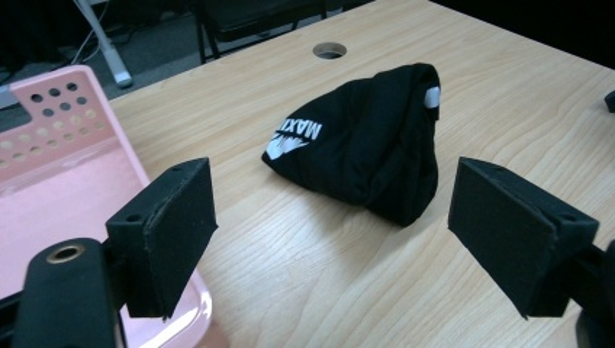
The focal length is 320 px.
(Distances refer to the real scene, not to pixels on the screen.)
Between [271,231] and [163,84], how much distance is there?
0.907 feet

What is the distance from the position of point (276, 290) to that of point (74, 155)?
0.865ft

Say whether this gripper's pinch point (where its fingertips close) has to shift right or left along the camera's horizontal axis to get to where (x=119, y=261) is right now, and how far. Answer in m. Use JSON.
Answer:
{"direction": "left", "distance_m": 0.050}

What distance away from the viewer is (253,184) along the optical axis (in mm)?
302

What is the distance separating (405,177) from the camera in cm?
23.9

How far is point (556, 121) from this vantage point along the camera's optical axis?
34.7cm

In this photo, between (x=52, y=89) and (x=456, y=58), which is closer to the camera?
(x=52, y=89)

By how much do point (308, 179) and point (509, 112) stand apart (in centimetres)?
25.8

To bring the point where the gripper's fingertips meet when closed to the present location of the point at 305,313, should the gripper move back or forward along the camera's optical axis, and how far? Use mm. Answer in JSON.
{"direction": "forward", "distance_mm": 112}

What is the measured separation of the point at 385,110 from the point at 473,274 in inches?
5.59

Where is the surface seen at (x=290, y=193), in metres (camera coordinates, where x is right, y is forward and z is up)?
(-0.016, 0.294, -0.018)

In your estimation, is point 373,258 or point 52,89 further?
point 52,89

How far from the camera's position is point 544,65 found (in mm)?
418

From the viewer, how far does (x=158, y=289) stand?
0.070 metres

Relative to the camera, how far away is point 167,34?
184.4 cm

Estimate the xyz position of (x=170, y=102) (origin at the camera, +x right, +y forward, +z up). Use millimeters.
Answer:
(-171, 392, 90)

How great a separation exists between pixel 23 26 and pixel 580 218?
7.375 ft

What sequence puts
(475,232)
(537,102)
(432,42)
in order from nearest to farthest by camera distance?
1. (475,232)
2. (537,102)
3. (432,42)

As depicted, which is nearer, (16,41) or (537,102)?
(537,102)

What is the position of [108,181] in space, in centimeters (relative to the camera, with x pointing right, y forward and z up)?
(-19.6, 30.8, -0.8)

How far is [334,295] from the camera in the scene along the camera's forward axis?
23.3 cm

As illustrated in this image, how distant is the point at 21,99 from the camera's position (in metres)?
0.283

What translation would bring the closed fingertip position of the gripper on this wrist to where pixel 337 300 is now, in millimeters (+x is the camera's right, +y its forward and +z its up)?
(12, 117, -85)

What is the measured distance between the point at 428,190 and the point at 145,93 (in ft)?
1.188

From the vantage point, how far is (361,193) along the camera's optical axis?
0.215 m

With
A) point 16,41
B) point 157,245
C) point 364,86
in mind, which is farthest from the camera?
point 16,41

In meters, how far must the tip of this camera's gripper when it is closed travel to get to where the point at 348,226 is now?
0.162
